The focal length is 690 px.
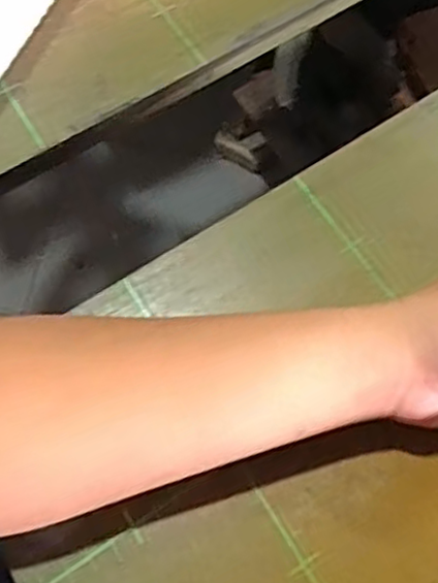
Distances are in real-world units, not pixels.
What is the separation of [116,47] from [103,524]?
259mm

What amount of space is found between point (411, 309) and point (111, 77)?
0.743ft

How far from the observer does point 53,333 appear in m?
0.274

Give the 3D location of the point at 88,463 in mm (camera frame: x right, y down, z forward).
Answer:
(-47, 62, 265)

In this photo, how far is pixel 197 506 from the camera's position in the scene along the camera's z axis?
12.12 inches

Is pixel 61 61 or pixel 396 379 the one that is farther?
pixel 61 61

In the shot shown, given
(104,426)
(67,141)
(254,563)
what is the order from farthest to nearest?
(67,141)
(254,563)
(104,426)

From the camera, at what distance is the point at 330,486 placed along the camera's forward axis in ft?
1.007

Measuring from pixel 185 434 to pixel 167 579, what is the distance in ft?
0.231

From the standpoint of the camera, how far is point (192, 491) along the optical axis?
309mm

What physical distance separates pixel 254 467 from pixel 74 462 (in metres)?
0.083

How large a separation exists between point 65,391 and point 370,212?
0.588 feet

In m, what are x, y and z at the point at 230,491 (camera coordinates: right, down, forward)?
(0.005, 0.084, 0.308)

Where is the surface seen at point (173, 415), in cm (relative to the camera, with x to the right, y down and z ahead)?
(-1.7, 4.6, 27.0)

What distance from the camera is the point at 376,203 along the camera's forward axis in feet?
1.167

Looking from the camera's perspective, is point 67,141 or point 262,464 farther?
point 67,141

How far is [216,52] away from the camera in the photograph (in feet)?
1.301

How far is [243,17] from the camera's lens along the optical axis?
404mm

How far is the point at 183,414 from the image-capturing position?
0.271 metres

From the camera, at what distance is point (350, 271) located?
13.39 inches

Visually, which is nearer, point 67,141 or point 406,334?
point 406,334

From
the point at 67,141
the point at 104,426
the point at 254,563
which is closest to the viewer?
the point at 104,426

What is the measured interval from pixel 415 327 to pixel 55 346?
0.457 ft
